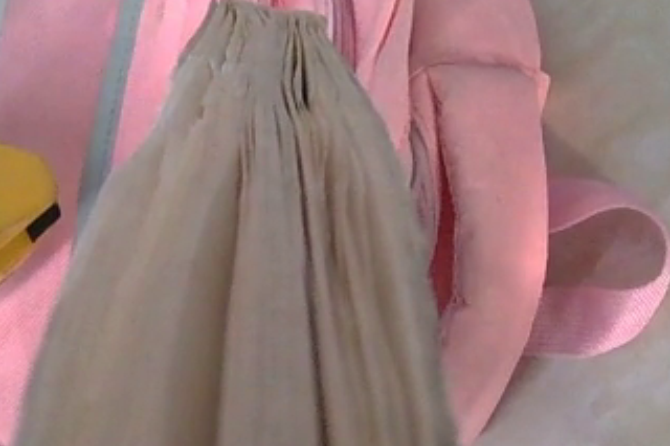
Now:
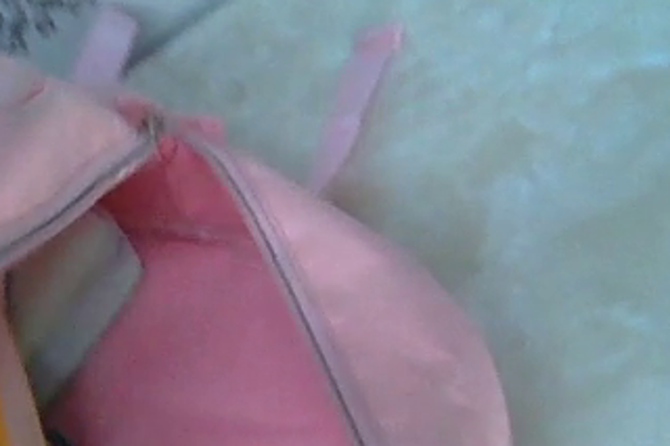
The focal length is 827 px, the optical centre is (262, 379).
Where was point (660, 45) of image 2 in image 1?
out of view
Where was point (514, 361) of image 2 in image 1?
hidden
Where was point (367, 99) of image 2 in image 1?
out of view
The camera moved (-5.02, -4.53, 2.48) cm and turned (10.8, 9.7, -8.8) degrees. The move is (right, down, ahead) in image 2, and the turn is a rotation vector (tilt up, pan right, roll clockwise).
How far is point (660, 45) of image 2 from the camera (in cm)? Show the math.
Same point in image 1: out of view, so can't triangulate
Estimated depth ≈ 34.8 cm
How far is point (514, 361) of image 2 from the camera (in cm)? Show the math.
Same point in image 1: hidden, so can't triangulate
Estimated depth ≈ 32.9 cm
